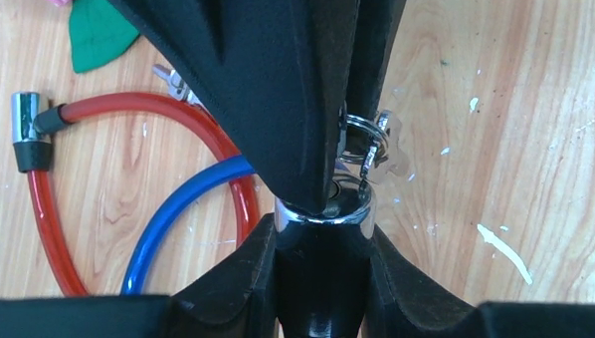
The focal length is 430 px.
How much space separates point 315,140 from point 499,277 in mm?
155

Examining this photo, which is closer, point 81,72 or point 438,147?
point 438,147

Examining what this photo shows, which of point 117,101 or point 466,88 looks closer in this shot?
point 466,88

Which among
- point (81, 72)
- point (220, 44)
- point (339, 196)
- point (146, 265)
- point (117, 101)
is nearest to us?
point (220, 44)

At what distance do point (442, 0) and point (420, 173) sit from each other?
0.089m

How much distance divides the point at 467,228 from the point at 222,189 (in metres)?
0.147

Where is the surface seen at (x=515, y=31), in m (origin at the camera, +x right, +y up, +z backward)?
(0.103, 0.065, -0.195)

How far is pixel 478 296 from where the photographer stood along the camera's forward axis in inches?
7.64

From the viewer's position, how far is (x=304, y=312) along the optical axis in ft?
0.356

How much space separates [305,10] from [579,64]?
177 millimetres

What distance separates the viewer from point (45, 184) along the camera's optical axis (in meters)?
0.349

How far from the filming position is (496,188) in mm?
194

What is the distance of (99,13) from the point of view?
336mm

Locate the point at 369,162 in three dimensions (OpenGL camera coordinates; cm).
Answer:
(1.8, 0.2, -10.4)

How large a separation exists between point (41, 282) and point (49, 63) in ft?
0.577

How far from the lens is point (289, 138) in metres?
0.080

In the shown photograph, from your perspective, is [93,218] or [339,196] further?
[93,218]

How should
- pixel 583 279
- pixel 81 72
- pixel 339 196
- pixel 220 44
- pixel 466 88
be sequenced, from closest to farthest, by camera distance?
pixel 220 44, pixel 339 196, pixel 583 279, pixel 466 88, pixel 81 72

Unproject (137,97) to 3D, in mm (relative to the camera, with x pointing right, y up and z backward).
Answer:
(-110, 49, -307)

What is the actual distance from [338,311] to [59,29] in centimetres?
35.8

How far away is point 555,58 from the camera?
0.610ft

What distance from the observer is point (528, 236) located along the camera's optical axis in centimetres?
18.6

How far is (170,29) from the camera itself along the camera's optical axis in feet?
0.248
